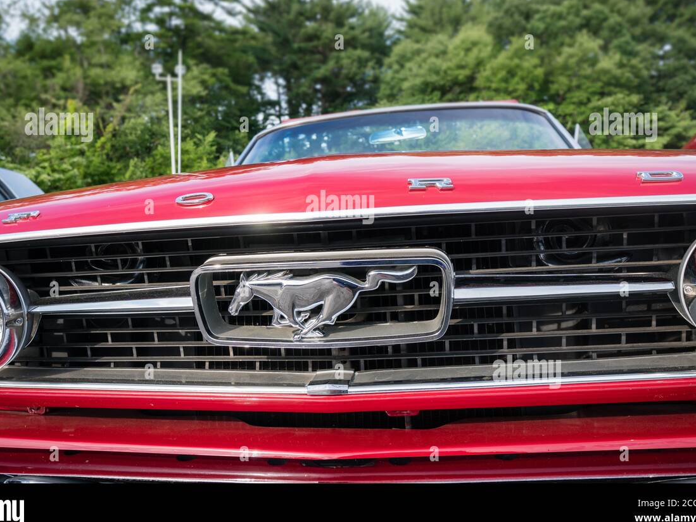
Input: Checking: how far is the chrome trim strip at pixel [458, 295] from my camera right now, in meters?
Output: 1.215 m
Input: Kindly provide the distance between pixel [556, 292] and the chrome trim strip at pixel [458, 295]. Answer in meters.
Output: 0.153 m
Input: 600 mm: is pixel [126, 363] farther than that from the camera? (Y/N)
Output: Y
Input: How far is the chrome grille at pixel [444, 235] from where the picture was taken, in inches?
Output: 48.6 in
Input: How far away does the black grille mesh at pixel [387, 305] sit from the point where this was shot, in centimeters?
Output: 126.2 cm
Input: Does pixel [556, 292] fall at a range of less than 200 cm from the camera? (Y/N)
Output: Y
